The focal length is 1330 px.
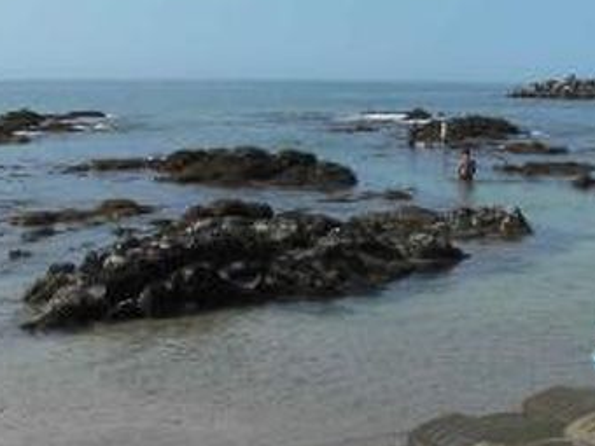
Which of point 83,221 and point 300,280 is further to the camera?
point 83,221

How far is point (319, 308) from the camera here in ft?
58.6

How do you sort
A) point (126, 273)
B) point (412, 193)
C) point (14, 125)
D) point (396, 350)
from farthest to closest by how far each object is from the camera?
point (14, 125) → point (412, 193) → point (126, 273) → point (396, 350)

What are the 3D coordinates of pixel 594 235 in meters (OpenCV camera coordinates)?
(6.00, 0.25, 26.61)

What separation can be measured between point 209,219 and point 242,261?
484cm

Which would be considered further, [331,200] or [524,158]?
[524,158]

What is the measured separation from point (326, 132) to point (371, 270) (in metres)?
51.8

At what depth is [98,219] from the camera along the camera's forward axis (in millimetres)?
28902

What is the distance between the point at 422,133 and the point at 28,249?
130 ft

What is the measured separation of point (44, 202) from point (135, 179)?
7.29 metres

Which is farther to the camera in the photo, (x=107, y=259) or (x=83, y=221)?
(x=83, y=221)

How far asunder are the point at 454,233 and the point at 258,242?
643 centimetres

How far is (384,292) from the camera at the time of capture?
1910cm

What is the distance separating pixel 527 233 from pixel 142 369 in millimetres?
13293

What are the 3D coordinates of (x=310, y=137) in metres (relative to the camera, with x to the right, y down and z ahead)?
(0.66, -4.26, 66.25)

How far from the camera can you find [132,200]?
32746 millimetres

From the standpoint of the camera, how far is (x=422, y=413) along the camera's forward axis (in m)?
12.0

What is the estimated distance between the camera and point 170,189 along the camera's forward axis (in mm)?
36722

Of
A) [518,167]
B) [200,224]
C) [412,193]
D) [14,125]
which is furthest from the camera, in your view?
[14,125]

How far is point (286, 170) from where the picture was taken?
126ft

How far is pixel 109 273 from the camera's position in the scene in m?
17.8

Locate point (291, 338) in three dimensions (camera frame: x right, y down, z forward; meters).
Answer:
(-0.07, 1.38, 15.90)

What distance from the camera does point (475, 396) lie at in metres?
12.7
